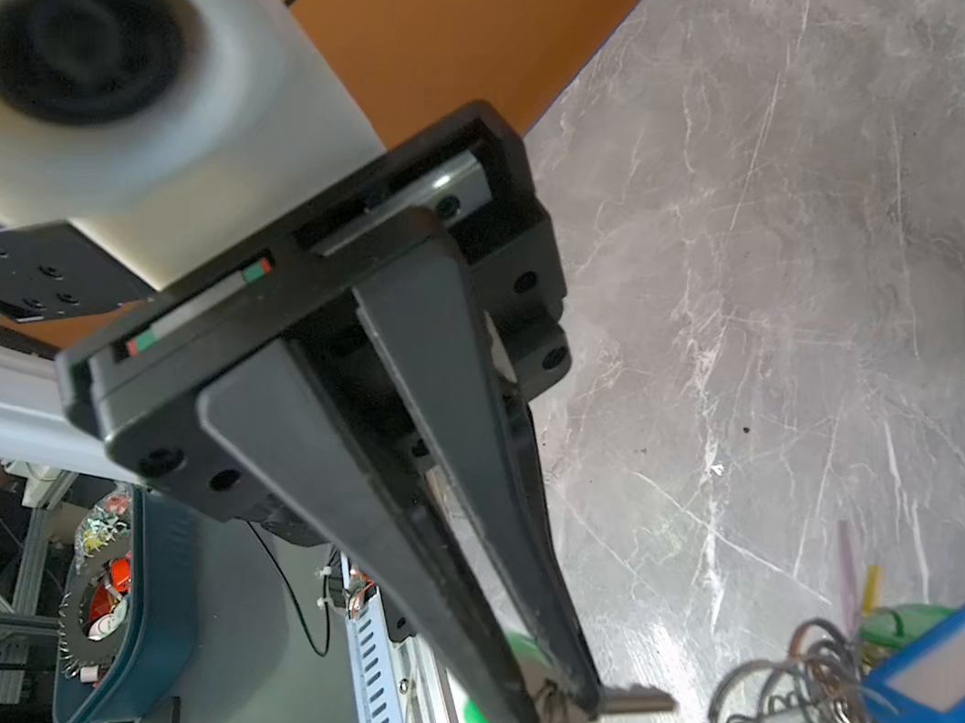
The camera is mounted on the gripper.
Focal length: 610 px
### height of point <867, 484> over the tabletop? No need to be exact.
about 0 mm

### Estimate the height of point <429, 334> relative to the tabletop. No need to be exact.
about 271 mm

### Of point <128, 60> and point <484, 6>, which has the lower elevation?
point <484, 6>

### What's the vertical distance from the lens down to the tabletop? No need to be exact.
about 331 mm

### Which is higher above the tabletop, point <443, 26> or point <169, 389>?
point <169, 389>

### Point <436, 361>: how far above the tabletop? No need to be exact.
about 269 mm

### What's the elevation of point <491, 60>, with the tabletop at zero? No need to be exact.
about 45 mm

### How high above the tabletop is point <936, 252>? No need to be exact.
about 0 mm

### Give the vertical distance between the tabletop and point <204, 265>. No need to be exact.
about 295 mm

